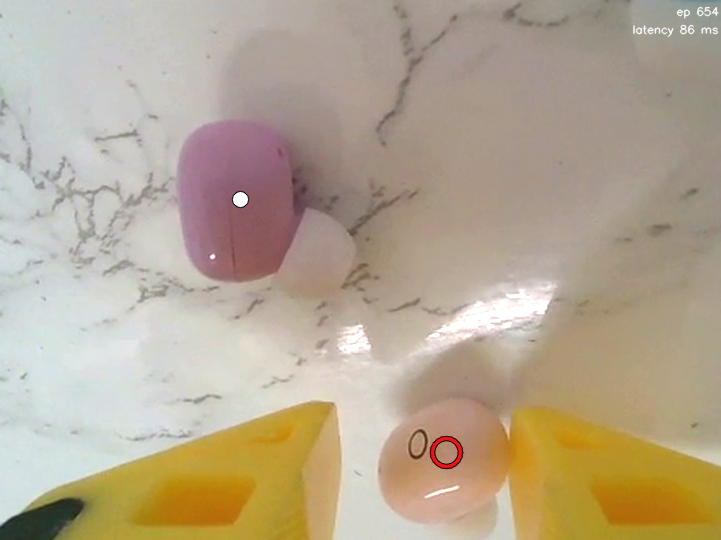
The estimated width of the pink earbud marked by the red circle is 2 centimetres.
